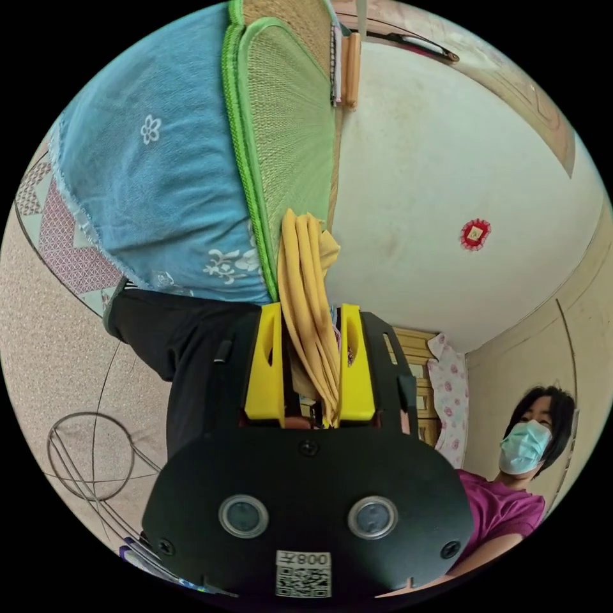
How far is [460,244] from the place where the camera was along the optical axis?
1.412 metres

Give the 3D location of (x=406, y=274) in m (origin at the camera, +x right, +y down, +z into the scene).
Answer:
(1.199, -0.447, 1.965)

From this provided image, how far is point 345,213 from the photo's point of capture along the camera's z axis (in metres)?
1.524

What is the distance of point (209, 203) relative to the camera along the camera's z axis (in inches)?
6.43

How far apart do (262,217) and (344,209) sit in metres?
1.576

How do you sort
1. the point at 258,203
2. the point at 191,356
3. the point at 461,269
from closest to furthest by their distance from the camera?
the point at 258,203 → the point at 191,356 → the point at 461,269

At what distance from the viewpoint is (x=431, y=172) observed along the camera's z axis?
3.191 ft

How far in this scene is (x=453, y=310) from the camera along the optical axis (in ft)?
7.377

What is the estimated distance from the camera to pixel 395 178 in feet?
3.681

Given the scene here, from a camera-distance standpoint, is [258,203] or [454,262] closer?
[258,203]

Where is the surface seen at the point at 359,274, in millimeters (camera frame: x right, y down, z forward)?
(646, -462, 2174)

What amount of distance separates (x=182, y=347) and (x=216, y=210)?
219 millimetres

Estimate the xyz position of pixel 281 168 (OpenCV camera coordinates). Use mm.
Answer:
(-42, -234, 237)

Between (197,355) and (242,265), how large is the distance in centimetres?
16.0

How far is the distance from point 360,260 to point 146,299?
2.014 metres

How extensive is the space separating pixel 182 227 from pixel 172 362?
0.225 meters

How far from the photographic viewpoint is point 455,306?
2164mm

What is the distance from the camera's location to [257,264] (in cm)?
27.2

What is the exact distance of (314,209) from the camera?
66.1cm

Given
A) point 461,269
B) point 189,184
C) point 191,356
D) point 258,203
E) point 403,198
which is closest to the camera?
point 189,184

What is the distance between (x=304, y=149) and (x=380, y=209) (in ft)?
4.482

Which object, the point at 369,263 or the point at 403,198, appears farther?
the point at 369,263
